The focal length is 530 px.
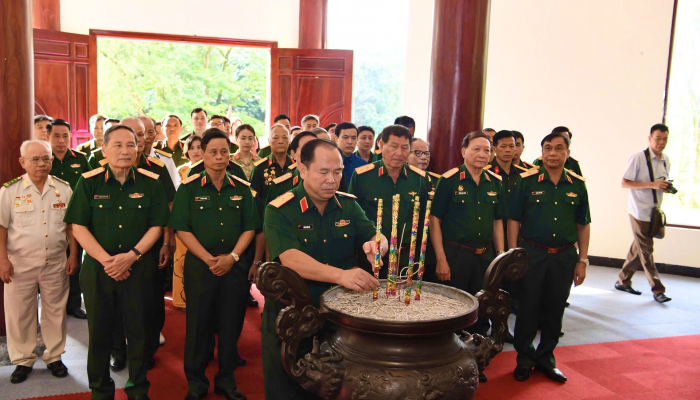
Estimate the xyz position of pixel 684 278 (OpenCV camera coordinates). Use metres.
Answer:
(4.30, 1.01, 6.82)

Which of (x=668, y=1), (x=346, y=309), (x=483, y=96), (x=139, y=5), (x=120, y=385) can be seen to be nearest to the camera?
(x=346, y=309)

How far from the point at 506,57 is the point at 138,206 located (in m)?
6.18

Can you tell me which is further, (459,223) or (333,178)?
(459,223)

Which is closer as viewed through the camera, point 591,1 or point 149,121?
point 149,121

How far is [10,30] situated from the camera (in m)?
3.82

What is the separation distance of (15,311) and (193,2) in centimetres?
640

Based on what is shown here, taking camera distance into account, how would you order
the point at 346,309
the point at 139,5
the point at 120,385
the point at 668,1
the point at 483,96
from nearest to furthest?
the point at 346,309 < the point at 120,385 < the point at 483,96 < the point at 668,1 < the point at 139,5

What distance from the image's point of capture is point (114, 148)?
9.41ft

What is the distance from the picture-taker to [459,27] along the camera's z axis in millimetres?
4441

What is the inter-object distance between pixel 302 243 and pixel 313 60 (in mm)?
6546

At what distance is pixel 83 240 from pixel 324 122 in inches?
234

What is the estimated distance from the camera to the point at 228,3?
855 centimetres

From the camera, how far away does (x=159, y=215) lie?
9.95 ft

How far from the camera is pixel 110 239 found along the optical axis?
287cm

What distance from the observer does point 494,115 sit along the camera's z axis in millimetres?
7777

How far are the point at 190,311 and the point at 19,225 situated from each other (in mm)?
1268

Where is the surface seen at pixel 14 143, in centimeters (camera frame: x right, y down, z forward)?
(-245, -41, 387)

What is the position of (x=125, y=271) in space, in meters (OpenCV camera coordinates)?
(-1.20, 0.38, 2.84)

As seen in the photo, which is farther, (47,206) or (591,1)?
(591,1)

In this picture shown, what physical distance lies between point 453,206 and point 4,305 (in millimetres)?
3085

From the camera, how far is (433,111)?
4.67 m

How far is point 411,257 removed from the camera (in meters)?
1.99
